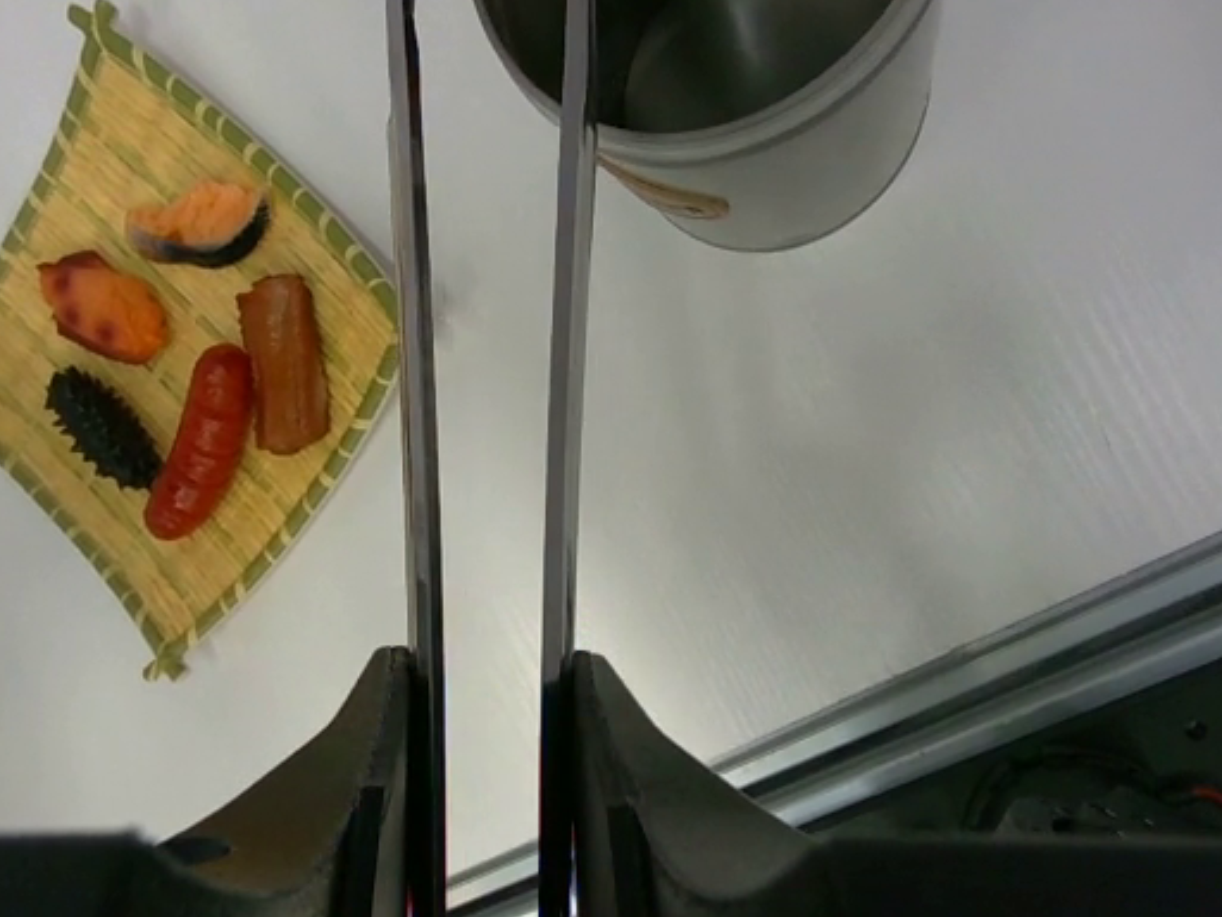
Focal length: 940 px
Is the food at (110, 313) small enough across to fit a 7 cm opening? -> Yes.
Measured side to side, is the red sausage at (191, 487) larger than 1.2 cm? -> Yes.
If I'm looking through this camera, how far away is the red sausage at (191, 487)? -> Approximately 41.1 cm.
Okay, and how long is the red sausage at (191, 487)? -> Approximately 9.1 cm.
